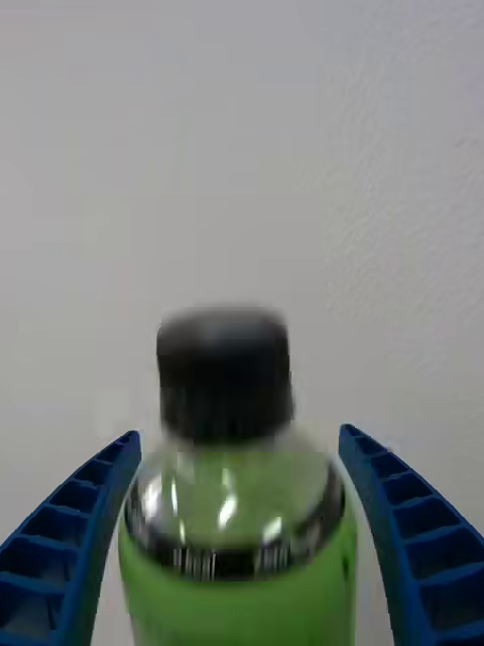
Question: How far off is point (230, 2) from whoever took this picture? A rough figure will do. Write numbers in words.
Answer: Twenty-three centimetres.

